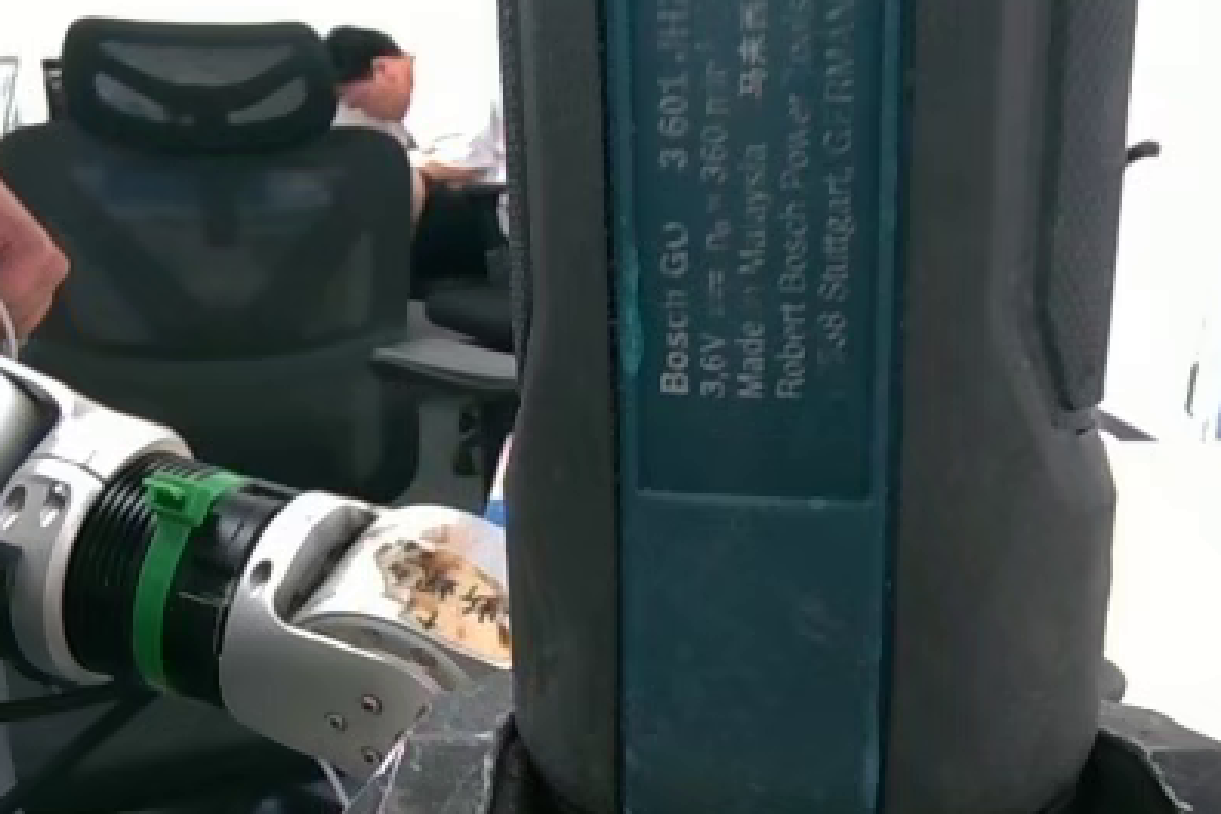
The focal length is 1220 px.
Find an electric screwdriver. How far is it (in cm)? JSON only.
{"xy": [818, 78], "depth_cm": 5.9}
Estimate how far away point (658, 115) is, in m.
0.060
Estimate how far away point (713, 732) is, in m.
0.068
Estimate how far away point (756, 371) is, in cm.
6.2
